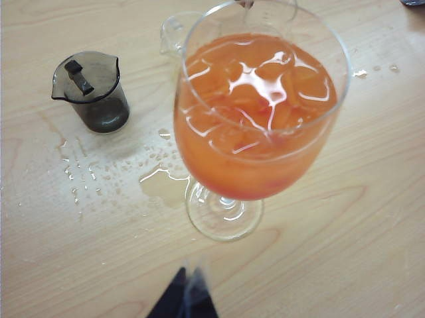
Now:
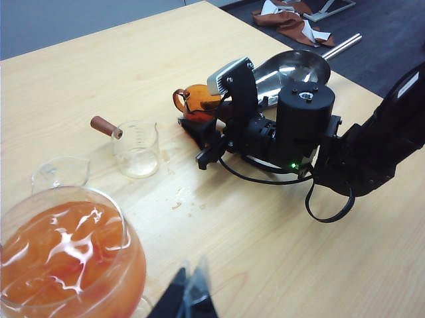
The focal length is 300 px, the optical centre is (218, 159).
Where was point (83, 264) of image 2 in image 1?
[272, 107]
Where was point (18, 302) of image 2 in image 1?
[203, 126]
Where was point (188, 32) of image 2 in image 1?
out of view
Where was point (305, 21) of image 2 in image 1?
out of view
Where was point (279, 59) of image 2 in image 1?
out of view
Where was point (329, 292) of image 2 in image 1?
out of view
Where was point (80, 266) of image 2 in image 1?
[269, 108]
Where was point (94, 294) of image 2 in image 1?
[293, 140]
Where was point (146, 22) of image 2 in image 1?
out of view
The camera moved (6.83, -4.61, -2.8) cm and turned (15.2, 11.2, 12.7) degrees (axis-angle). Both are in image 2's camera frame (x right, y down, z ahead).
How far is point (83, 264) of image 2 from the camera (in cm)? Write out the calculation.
Match in image 1: (272, 107)
Lens distortion: small
Corrected for the turn = (272, 107) rotated by (-15.2, -11.2, -12.7) degrees = (209, 183)
Parallax in x = 209 - 83 = 126 px
Pixels from centre = 209 - 218 = -9 px
Depth = (focal length · move right - pixels from centre · move ahead) / parallax = (300 · 6.83 - (-9) · (-2.8)) / 126 = (2049 - 25.2) / 126 = 2023.8 / 126 = 16.1 cm
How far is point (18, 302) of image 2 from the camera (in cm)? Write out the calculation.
Match in image 1: (203, 126)
Lens distortion: small
Corrected for the turn = (203, 126) rotated by (-15.2, -11.2, -12.7) degrees = (144, 217)
Parallax in x = 144 - 18 = 126 px
Pixels from centre = 144 - 218 = -74 px
Depth = (focal length · move right - pixels from centre · move ahead) / parallax = (300 · 6.83 - (-74) · (-2.8)) / 126 = (2049 - 207.2) / 126 = 1841.8 / 126 = 14.6 cm
